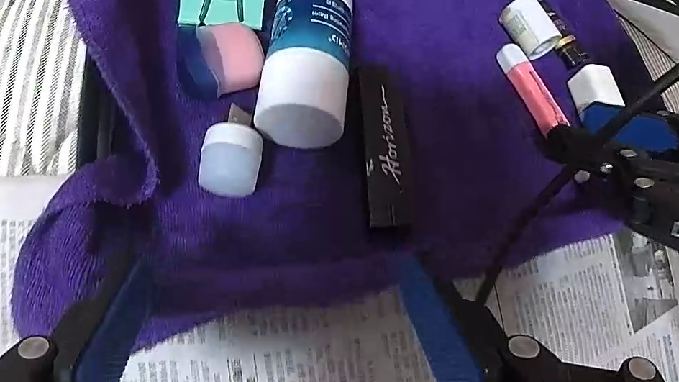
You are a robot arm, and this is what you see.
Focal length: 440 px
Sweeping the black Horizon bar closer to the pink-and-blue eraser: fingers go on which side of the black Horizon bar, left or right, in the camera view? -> Right.
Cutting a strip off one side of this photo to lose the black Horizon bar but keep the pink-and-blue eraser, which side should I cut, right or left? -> Right.
